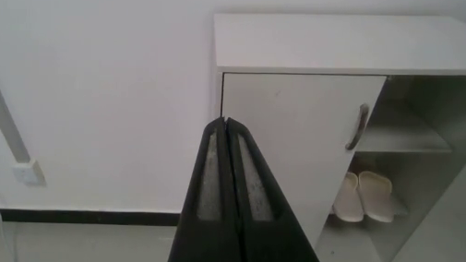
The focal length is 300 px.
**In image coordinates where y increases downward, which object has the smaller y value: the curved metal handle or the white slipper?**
the curved metal handle

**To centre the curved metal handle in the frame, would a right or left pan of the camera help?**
right

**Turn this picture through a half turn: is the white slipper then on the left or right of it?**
left

